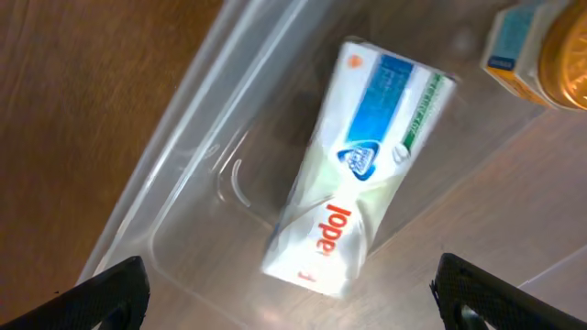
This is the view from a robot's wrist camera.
Question: Is the container seen at column 179, row 160 left or right of the robot hand?
Answer: Left

Question: Does the white-and-blue packet seen at column 353, row 198 lie closer than 2 centimetres to the tips of the claw?
Answer: No

Question: how far away is the container seen at column 179, row 160 from the camera in this shot
Answer: 18.8 centimetres

